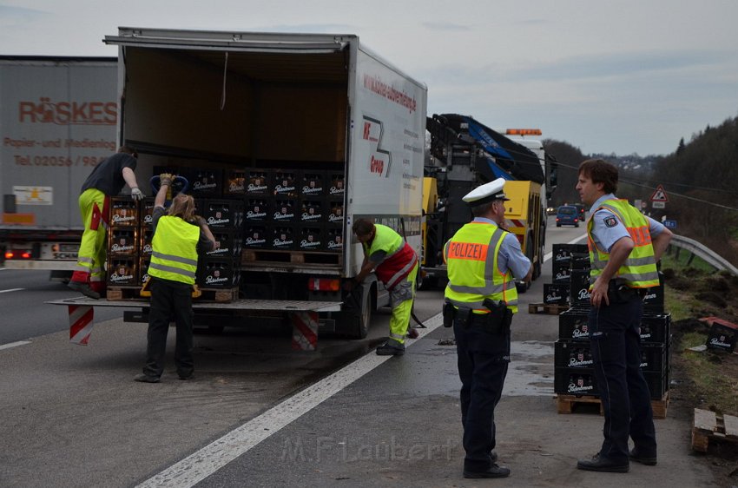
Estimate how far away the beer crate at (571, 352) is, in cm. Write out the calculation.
Edge pixels: (554, 354), (591, 354)
True size ≈ 30.8 cm
Size in pixels = 591 - 554 = 37 px
Focal length ≈ 1030 px
Depth = focal length * true size / size in pixels = 1030 * 30.8 / 37 = 857.4 cm
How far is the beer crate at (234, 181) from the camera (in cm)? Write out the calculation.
Edge pixels: (235, 169), (235, 196)
True size ≈ 31.3 cm
Size in pixels = 196 - 169 = 27 px
Depth = focal length * true size / size in pixels = 1030 * 31.3 / 27 = 1194.0 cm
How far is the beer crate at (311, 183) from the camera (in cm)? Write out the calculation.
Edge pixels: (300, 183), (325, 183)
True size ≈ 29.0 cm
Size in pixels = 325 - 300 = 25 px
Depth = focal length * true size / size in pixels = 1030 * 29.0 / 25 = 1194.8 cm
